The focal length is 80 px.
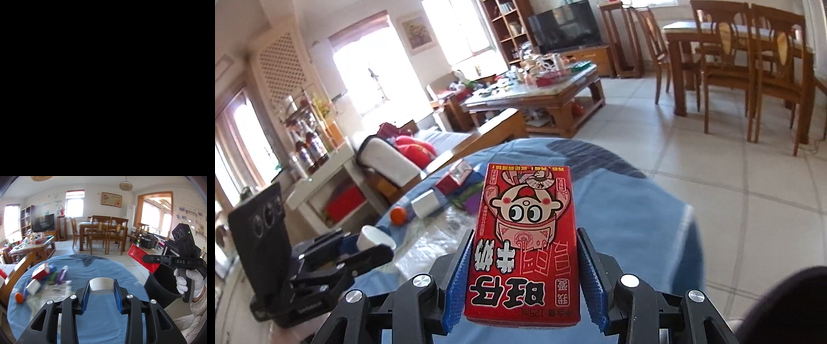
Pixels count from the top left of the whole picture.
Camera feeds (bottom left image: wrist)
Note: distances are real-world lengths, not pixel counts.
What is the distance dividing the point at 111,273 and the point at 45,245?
1.929m

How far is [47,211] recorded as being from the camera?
2628 millimetres

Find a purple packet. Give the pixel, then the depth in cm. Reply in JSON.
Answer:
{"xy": [61, 276], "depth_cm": 29.2}

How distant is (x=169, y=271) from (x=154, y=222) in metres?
4.729

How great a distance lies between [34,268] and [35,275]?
0.136m

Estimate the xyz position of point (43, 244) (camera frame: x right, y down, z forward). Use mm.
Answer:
(-1374, -423, 1494)

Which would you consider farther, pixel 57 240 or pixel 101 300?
pixel 57 240

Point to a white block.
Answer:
(33, 288)

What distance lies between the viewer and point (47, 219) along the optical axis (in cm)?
257.3

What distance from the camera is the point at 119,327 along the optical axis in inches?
6.18

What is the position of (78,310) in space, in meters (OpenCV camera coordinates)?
(-0.023, 0.048, 0.067)

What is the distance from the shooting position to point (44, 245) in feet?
4.963

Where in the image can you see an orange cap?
[19,297]

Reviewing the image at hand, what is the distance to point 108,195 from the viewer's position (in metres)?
2.792

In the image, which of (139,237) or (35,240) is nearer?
(35,240)

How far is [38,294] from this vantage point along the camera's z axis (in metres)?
0.209

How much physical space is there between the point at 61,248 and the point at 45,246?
849 millimetres

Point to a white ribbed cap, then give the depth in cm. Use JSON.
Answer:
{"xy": [101, 284], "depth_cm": 10.4}

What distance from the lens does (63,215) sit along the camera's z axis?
2623 millimetres

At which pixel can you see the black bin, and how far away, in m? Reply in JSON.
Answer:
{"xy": [161, 279], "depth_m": 0.452}

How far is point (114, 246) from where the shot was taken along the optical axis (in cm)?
284.7

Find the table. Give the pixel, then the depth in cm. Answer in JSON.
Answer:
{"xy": [103, 318], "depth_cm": 18.3}

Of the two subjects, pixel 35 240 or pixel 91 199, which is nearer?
pixel 35 240
